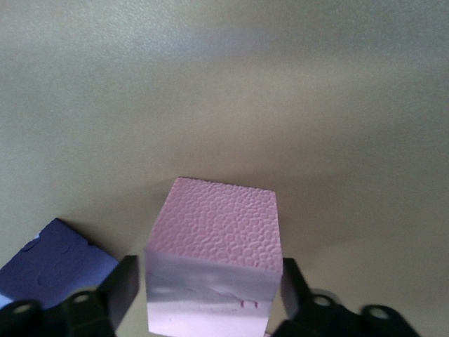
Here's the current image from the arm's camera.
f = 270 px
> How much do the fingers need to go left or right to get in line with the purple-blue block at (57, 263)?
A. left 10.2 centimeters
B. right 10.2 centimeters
A. left 10.2 centimeters
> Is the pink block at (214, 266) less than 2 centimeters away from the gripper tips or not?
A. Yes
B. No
B. No
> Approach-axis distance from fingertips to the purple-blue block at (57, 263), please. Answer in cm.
1.4 centimeters
